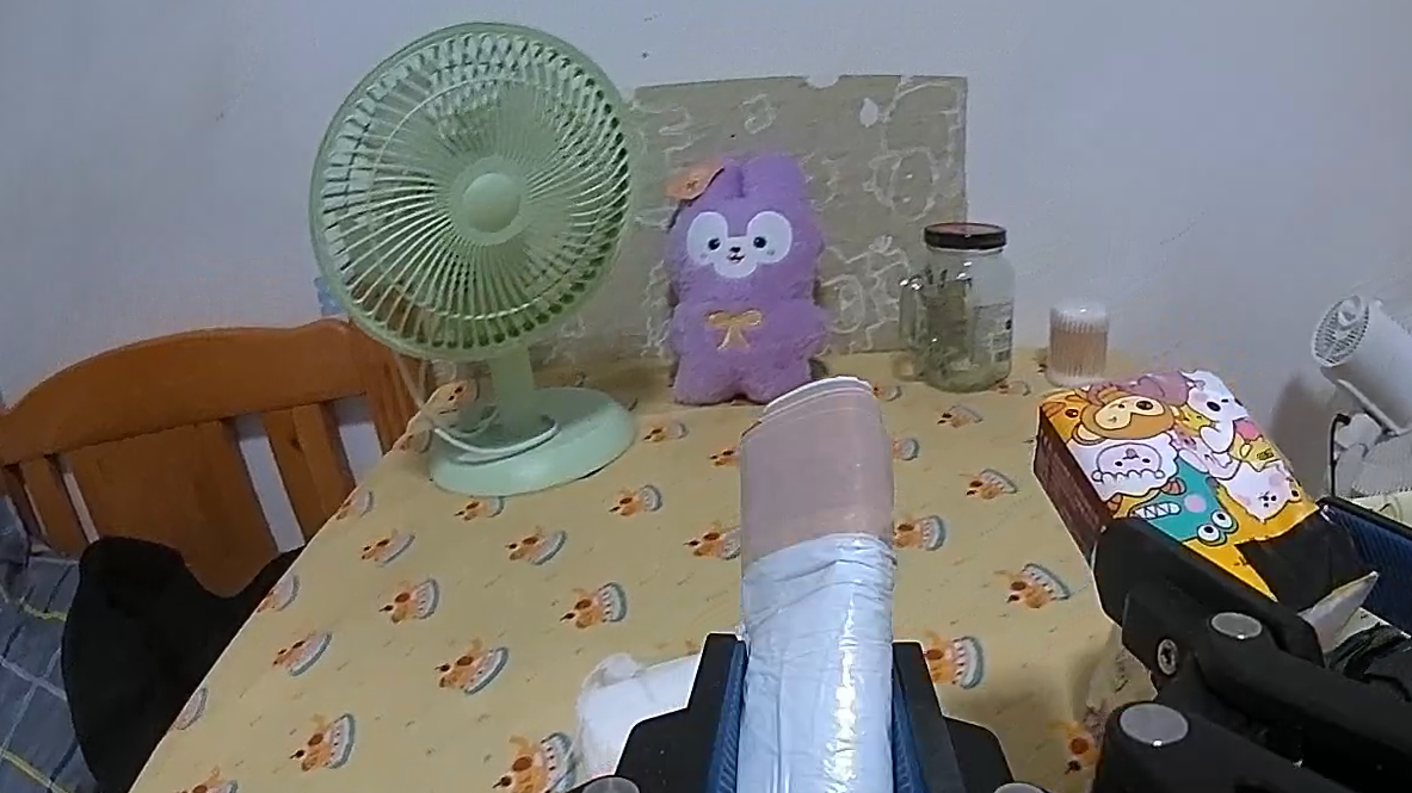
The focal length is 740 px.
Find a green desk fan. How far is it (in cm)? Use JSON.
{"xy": [475, 169], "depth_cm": 37.0}
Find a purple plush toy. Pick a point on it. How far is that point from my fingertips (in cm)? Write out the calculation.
Where the fingertips would meet: pixel (803, 660), depth: about 13.1 cm
Purple plush toy: pixel (747, 245), depth: about 59.8 cm
Forward = object depth - fingertip depth = 59.8 - 13.1 = 46.7 cm
Right of the fingertips: about -4.8 cm
Down from the fingertips: about -22.3 cm
Straight-line distance = sqrt(forward^2 + right^2 + down^2) = sqrt(46.7^2 + (-4.8)^2 + (-22.3)^2) = 52.0 cm
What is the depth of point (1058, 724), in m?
0.29
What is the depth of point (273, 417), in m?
0.68
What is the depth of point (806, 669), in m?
0.11
